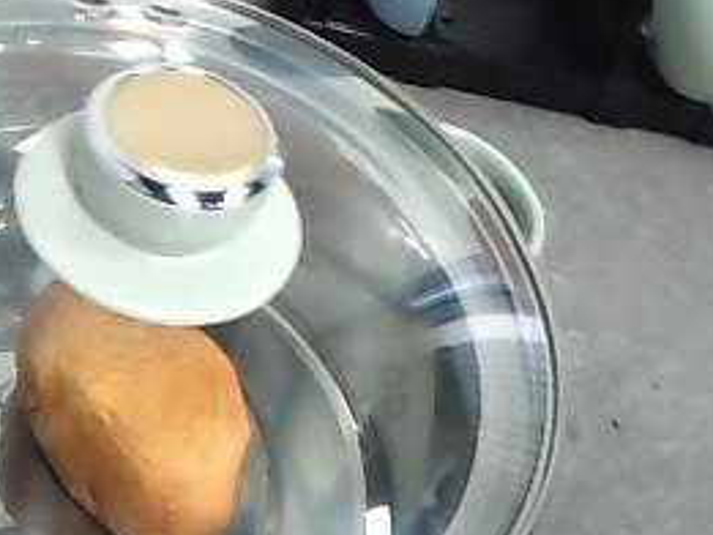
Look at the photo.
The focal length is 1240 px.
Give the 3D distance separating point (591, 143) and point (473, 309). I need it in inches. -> 12.5 inches
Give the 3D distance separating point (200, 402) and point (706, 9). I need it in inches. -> 14.9 inches
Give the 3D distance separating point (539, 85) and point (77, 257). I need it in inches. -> 16.8 inches
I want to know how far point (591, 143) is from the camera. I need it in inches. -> 26.5 inches
